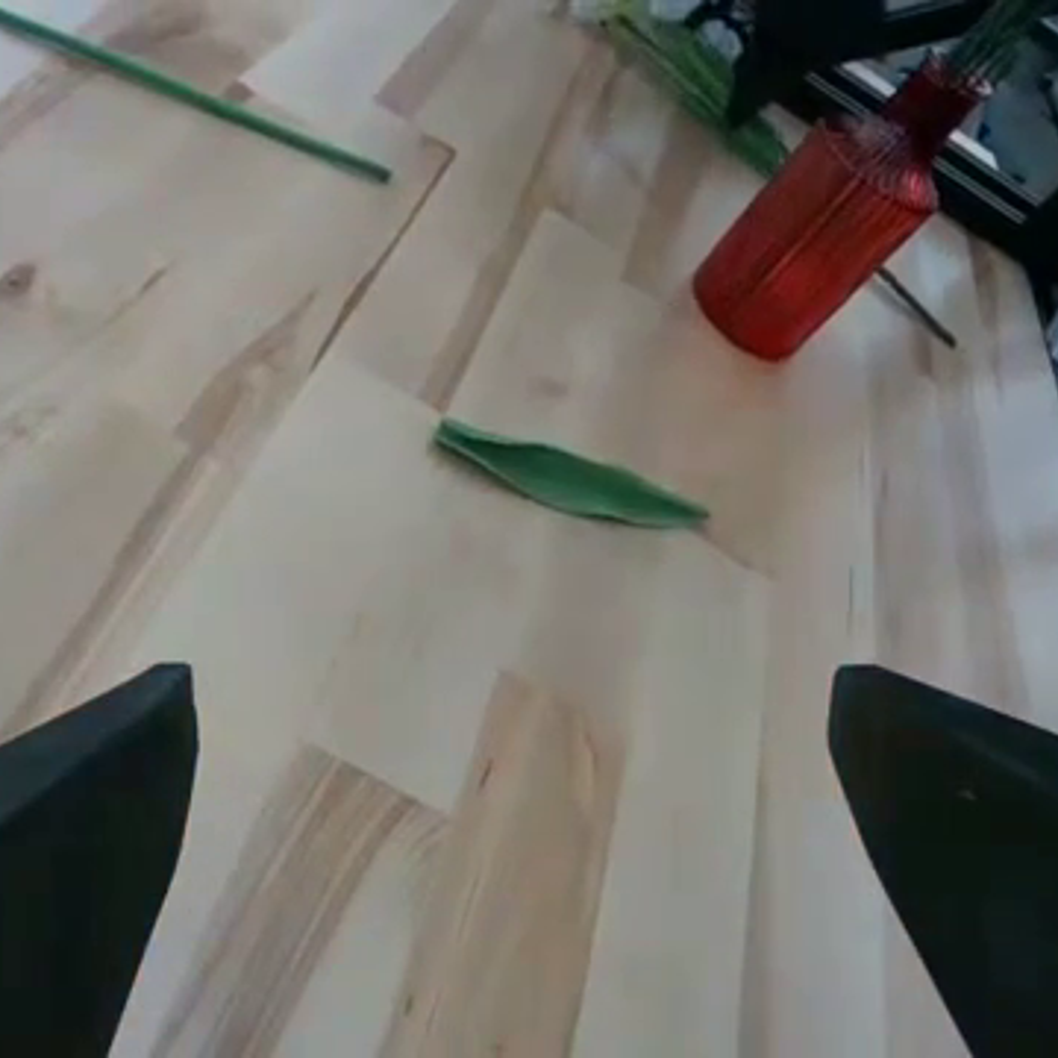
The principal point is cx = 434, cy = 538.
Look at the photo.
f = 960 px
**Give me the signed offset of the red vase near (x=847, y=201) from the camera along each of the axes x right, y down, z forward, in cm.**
(16.0, -13.0, 36.5)

